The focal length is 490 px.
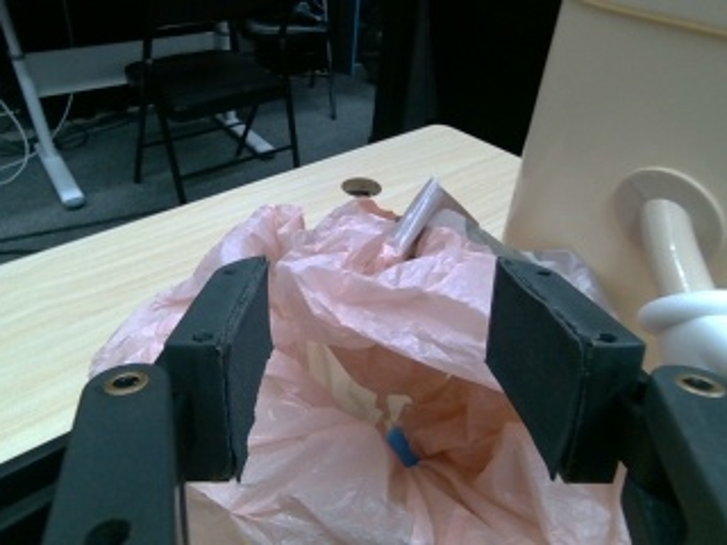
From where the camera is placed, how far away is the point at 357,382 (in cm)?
24.3

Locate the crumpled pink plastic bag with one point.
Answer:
(371,341)

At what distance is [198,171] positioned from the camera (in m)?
1.78

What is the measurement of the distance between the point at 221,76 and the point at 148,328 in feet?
4.79

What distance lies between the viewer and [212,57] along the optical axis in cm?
161.6

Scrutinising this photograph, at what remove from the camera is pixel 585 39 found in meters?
0.17

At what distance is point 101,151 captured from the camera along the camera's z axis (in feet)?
6.34

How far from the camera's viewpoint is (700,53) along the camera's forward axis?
14.3 cm

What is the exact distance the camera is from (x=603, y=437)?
0.252 ft

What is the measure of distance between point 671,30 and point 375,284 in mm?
113

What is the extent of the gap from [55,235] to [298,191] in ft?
4.12

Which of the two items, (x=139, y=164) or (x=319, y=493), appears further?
(x=139, y=164)

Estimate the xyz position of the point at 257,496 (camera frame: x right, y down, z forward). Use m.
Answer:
(-0.037, 0.079, 0.171)

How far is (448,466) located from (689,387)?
0.18m

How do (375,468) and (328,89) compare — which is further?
(328,89)

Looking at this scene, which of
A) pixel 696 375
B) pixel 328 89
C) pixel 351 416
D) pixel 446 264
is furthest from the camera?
pixel 328 89

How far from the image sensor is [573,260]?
200 millimetres

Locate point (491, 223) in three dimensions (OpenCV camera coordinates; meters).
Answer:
(0.147, -0.056, 0.576)
